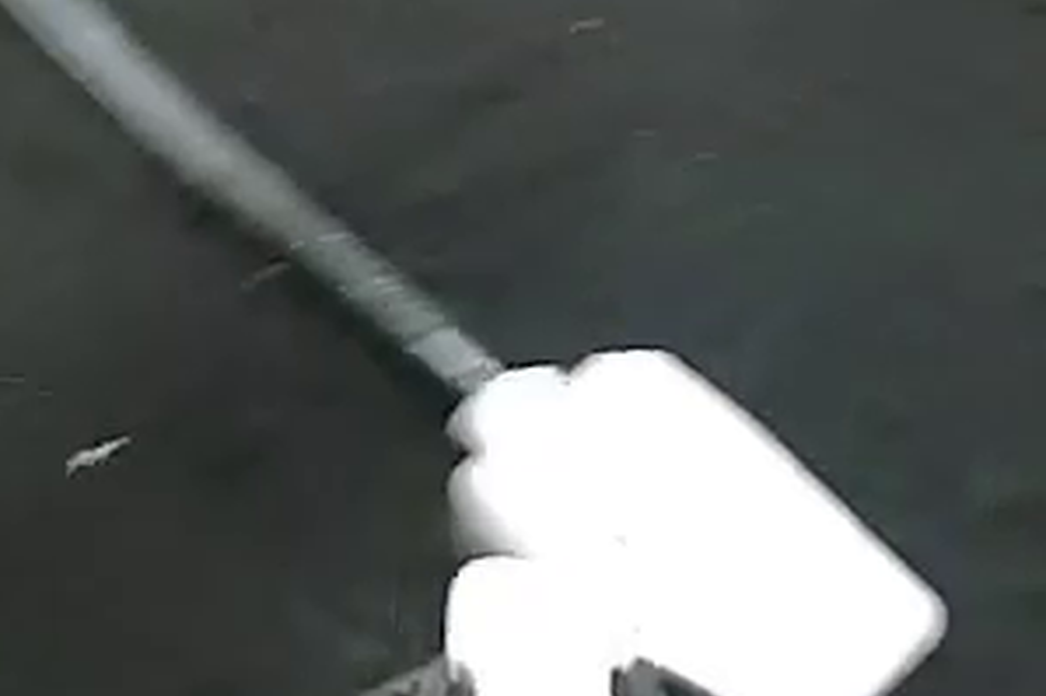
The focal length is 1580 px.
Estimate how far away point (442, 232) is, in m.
0.205
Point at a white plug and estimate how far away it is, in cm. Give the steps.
Position in the image: (617, 466)
Opposite edges: (479, 392), (905, 673)
Apparent span = sqrt((905 - 479)^2 + (673 - 392)^2) = 510 px
Real span ≈ 5.8 cm
Distance = focal length * real span / apparent span = 1580 * 5.8 / 510 = 18.0 cm
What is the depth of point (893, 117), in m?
0.222
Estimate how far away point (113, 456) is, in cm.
18.8
